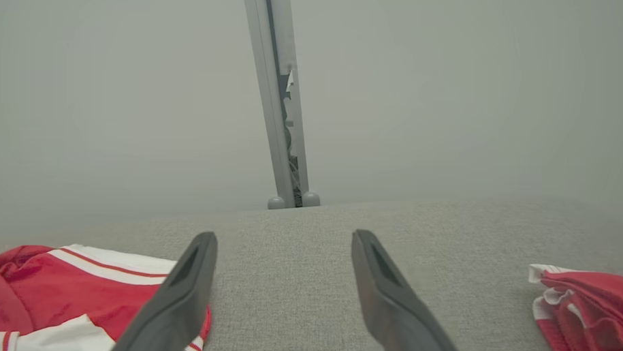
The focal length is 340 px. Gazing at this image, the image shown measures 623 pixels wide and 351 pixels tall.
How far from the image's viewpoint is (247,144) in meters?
0.685

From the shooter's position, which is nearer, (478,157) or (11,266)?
(11,266)

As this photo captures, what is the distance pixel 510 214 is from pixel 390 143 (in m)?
0.333

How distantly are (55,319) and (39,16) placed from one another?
23.82 inches

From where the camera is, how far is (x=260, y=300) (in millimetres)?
266

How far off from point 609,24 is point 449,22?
0.871 feet

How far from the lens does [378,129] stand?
0.679 meters

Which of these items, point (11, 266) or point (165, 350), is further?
point (11, 266)

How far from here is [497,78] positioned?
2.103 feet

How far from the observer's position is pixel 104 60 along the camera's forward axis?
0.610m

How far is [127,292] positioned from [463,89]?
0.629m

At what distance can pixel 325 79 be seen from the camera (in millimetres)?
642

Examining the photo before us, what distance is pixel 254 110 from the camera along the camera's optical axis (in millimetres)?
658

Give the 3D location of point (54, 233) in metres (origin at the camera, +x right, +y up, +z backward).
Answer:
(-0.360, -0.079, -0.429)

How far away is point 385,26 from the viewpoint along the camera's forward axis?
607mm

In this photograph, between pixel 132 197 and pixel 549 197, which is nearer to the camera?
pixel 549 197

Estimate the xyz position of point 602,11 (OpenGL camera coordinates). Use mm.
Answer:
(472, 265, -599)
